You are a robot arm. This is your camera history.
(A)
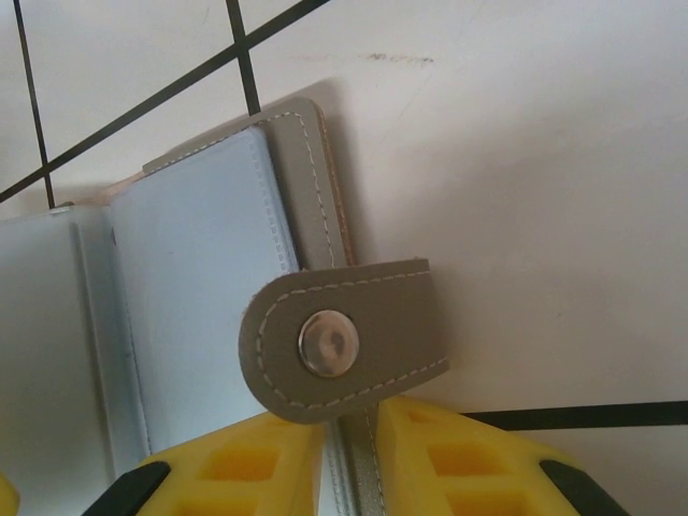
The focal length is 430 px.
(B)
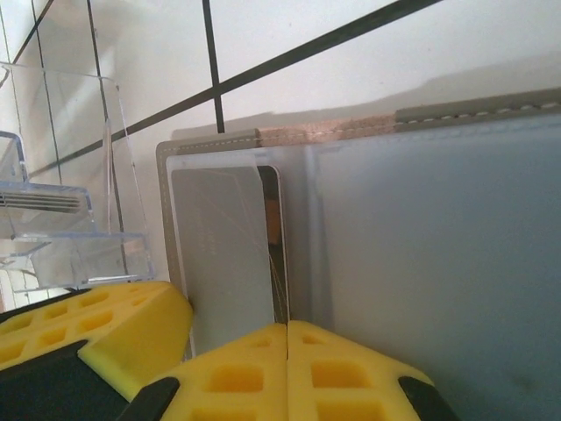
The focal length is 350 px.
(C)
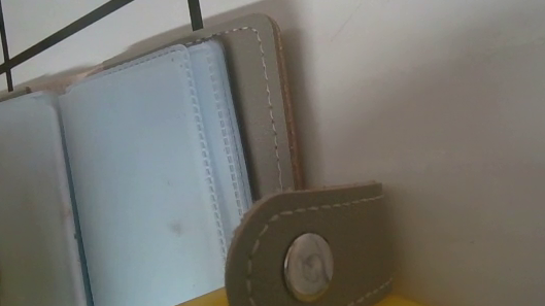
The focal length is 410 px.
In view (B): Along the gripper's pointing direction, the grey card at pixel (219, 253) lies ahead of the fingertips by 3.2 cm.
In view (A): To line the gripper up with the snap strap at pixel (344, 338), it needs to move 0.2 cm to the left.
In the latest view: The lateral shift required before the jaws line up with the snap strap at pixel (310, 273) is 0.2 cm to the right.
